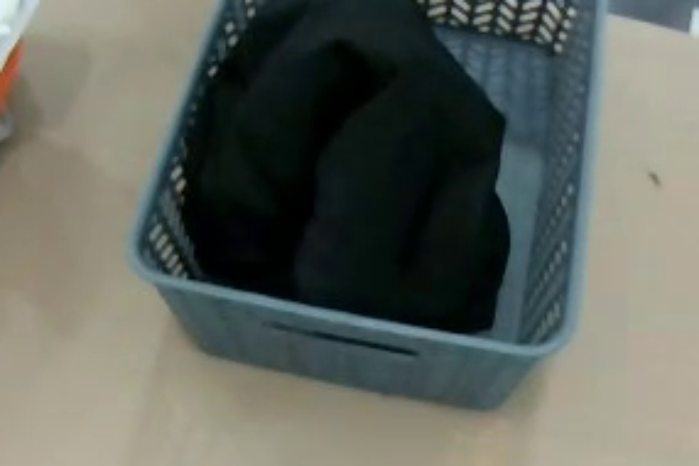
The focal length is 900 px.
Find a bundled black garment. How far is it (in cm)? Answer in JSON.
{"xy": [344, 145], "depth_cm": 41.9}
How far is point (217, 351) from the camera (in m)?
0.523
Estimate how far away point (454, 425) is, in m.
0.525
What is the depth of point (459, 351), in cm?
42.3
